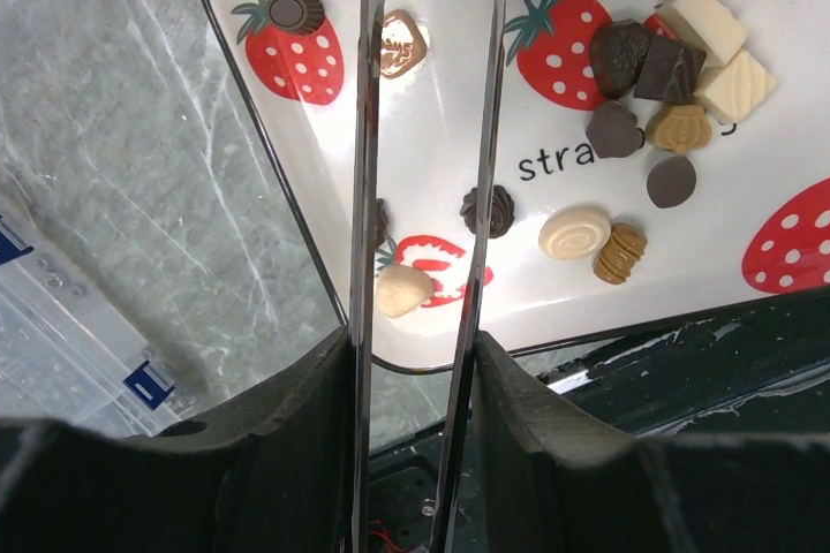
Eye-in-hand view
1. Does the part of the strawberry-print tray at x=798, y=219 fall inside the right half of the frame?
yes
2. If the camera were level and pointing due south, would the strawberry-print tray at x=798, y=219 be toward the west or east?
west
